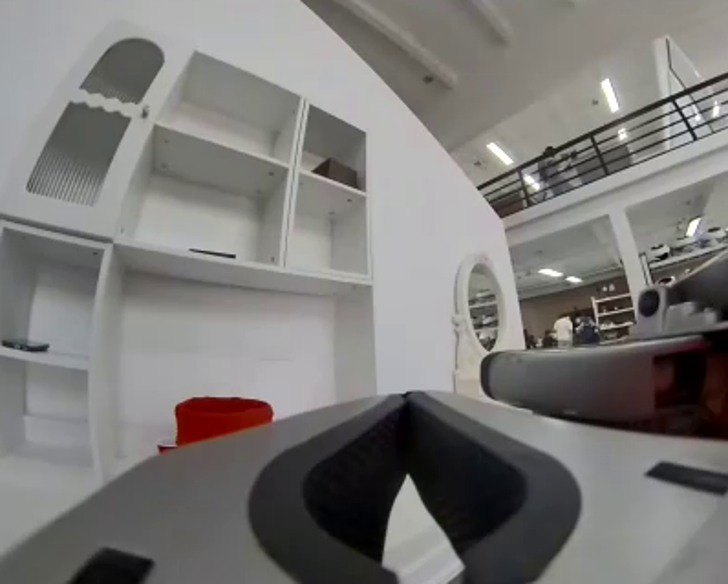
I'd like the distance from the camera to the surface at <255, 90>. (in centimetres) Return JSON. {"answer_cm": 71.3}
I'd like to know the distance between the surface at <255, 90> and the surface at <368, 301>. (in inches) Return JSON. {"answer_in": 29.8}
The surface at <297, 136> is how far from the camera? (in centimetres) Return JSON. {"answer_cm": 74.1}
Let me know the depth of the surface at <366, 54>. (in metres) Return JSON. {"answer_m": 2.993}
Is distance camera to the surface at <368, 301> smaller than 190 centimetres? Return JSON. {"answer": true}
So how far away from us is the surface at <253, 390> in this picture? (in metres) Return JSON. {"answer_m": 0.785}
